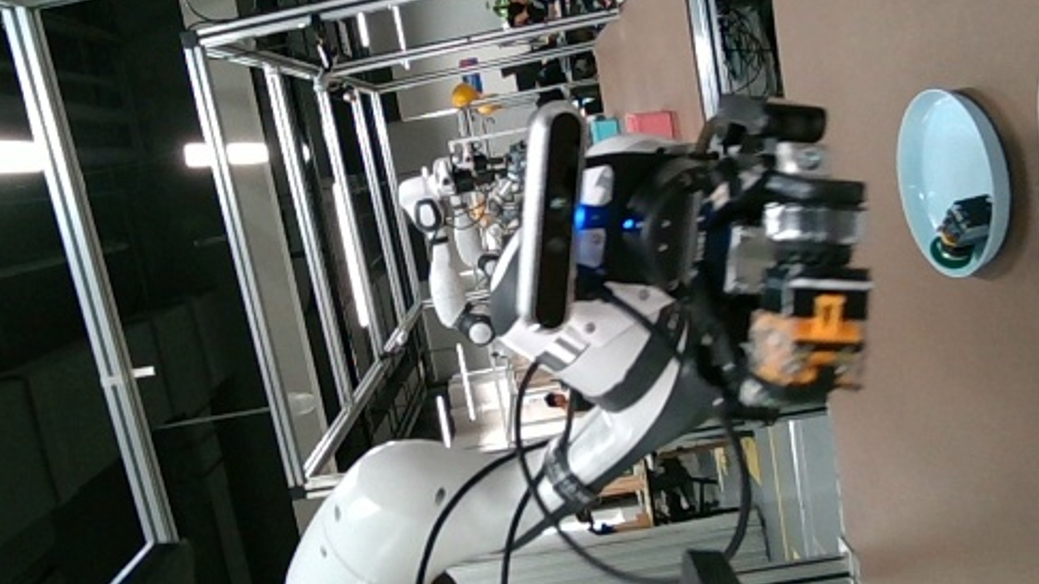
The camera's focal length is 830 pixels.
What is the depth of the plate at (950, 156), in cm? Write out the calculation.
True size ≈ 17.3 cm
Edge pixels: (946, 91), (960, 276)
Size in the image = √((960 − 946)² + (276 − 91)²) = 186 px
Depth = focal length × true size / size in the image = 830 × 17.3 / 186 = 77.2 cm
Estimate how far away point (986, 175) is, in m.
0.720
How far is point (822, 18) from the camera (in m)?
1.068
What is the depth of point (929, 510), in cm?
99.1
